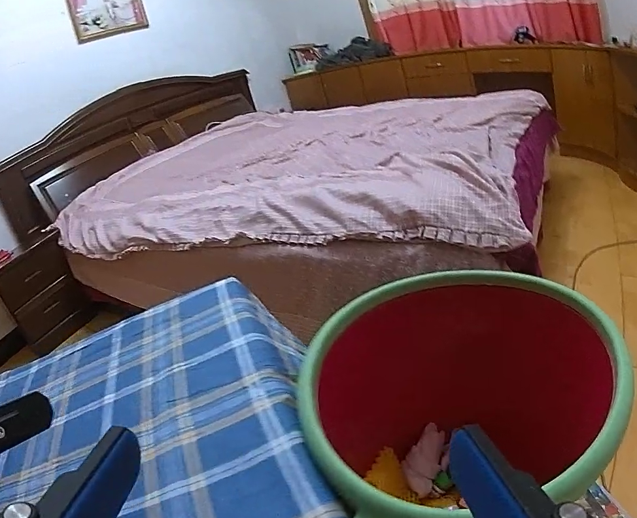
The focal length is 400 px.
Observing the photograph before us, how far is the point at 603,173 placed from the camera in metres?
2.008

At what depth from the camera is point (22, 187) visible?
1763 mm

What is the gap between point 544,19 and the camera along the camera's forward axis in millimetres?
2207

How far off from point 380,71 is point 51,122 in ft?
7.757

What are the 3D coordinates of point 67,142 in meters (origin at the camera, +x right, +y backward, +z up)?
(-1.435, -1.956, 0.738)

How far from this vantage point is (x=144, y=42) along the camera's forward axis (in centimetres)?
231.9

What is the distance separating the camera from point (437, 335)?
376 millimetres

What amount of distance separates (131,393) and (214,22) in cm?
322.7

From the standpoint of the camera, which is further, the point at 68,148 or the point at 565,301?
the point at 68,148

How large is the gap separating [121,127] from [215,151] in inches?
28.69

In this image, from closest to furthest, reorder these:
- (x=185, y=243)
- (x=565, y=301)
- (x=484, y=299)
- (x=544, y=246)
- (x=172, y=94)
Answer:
(x=565, y=301) < (x=484, y=299) < (x=185, y=243) < (x=544, y=246) < (x=172, y=94)

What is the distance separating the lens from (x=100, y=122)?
211.4 cm

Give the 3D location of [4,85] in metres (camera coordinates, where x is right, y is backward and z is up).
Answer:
(-1.720, -1.601, 1.075)

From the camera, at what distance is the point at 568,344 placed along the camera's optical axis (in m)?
0.288

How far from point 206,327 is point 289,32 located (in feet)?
12.493

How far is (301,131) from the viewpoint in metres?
1.964

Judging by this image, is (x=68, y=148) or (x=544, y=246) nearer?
(x=544, y=246)

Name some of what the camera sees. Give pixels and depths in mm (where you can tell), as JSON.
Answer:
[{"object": "pink cover", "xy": [304, 177]}, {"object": "cable", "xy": [636, 242]}, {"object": "blue plaid cloth", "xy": [186, 452], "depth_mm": 271}]
